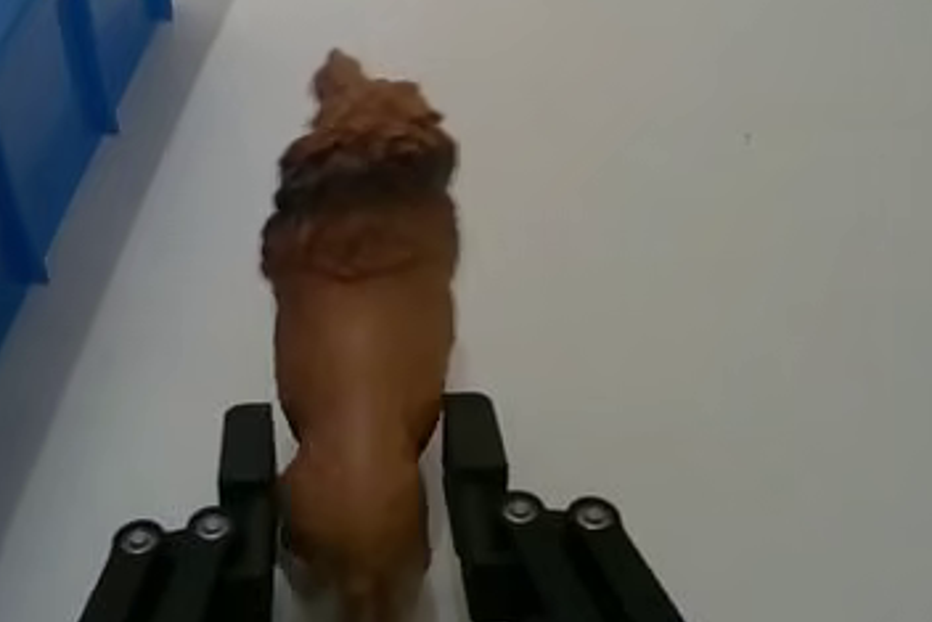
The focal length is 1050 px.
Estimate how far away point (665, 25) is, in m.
0.302
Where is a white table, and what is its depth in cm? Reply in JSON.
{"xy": [864, 9], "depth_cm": 30.9}
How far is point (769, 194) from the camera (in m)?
0.259
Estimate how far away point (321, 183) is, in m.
0.175
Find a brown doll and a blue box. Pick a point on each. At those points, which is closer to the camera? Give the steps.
Brown doll: pixel (361, 287), depth ≈ 17.3 cm
Blue box: pixel (30, 99), depth ≈ 20.9 cm
Depths: 17.3 < 20.9
Closer: brown doll
